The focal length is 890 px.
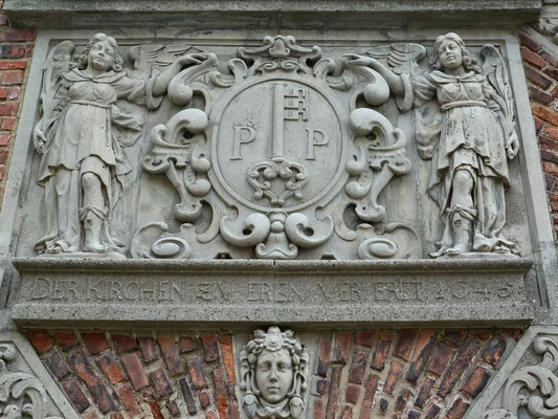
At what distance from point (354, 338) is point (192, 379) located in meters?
0.81

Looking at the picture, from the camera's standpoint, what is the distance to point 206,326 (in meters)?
4.35

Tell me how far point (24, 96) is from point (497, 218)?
273cm

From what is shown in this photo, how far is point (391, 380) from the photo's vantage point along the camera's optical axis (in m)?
4.26

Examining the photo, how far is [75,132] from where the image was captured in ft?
15.8

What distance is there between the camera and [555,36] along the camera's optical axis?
209 inches

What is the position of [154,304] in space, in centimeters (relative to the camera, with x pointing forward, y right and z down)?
(437, -61, 46)

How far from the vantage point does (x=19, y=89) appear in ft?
16.9

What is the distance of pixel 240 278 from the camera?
4.45 metres

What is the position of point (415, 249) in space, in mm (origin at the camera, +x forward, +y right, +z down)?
(4619, 705, 209)

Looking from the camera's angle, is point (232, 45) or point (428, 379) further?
point (232, 45)

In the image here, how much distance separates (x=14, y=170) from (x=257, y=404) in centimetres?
188

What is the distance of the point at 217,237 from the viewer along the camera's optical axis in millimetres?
4636

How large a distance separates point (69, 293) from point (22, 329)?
0.93ft

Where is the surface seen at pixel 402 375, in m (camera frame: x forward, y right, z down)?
(4.28, 0.59, 0.80)

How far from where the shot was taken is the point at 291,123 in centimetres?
496

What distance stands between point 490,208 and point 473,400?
1.00 meters

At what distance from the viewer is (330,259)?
4.56m

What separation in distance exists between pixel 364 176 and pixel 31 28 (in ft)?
7.38

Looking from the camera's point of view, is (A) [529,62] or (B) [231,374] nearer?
(B) [231,374]
